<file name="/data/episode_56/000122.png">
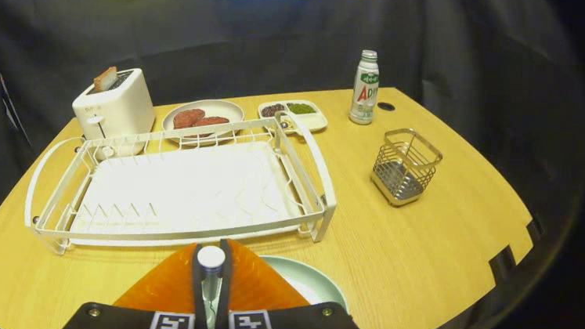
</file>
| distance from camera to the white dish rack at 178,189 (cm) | 40.2 |
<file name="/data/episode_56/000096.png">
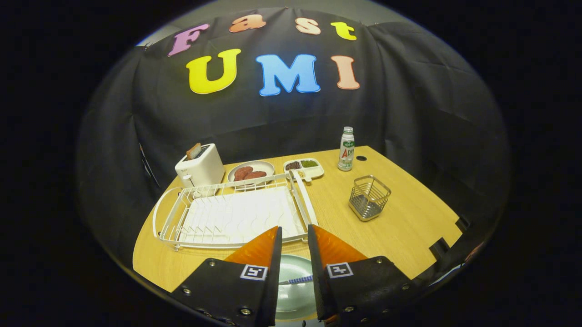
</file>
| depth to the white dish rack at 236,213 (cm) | 40.8 |
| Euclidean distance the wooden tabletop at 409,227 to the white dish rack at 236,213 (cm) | 49.1 |
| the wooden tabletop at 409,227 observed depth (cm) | 26.8 |
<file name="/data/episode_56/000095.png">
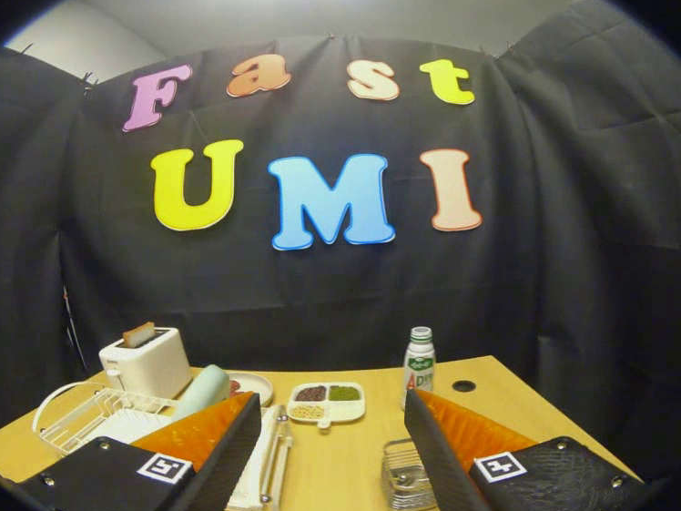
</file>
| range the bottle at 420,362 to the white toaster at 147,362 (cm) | 52.2 |
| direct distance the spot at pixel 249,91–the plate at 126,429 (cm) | 112.0 |
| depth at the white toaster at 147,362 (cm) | 46.6 |
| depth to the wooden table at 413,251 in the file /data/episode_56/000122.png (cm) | 30.5 |
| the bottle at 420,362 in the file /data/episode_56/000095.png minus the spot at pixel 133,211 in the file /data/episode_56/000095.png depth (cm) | -32.8 |
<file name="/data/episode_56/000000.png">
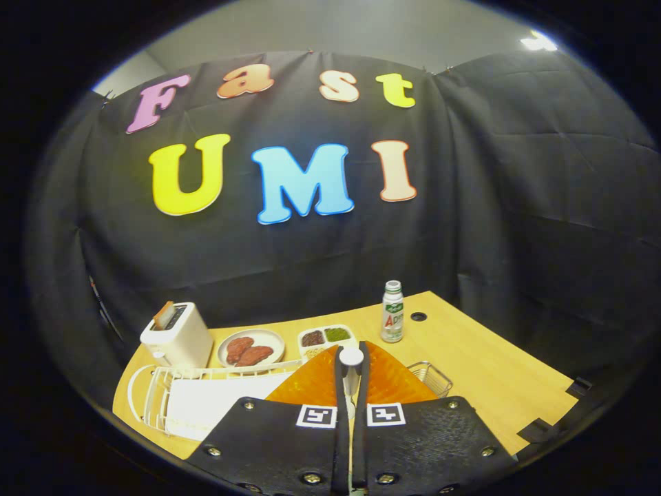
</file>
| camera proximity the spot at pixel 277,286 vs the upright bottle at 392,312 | upright bottle at 392,312 |
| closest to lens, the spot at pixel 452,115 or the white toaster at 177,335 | white toaster at 177,335 |
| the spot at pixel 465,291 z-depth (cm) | 91.1 |
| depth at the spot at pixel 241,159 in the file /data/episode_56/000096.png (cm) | 80.2 |
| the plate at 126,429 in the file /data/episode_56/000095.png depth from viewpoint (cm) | 35.6 |
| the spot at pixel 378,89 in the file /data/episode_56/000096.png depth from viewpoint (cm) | 76.8 |
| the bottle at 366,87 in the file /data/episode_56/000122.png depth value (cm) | 55.3 |
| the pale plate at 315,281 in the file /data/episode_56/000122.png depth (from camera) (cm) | 25.8 |
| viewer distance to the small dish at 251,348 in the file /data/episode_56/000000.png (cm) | 53.8 |
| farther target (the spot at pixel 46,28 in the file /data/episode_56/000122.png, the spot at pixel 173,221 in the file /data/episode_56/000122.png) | spot at pixel 46,28 in the file /data/episode_56/000122.png |
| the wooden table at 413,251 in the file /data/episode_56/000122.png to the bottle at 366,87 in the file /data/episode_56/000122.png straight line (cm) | 41.2 |
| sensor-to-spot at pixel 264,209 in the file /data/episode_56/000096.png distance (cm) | 42.2 |
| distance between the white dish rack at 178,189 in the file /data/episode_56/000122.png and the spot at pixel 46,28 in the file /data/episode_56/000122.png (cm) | 77.5 |
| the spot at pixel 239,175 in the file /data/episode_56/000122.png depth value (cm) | 44.1 |
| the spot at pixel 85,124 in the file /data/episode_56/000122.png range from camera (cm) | 37.3 |
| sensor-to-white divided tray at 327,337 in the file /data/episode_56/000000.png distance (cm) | 56.7 |
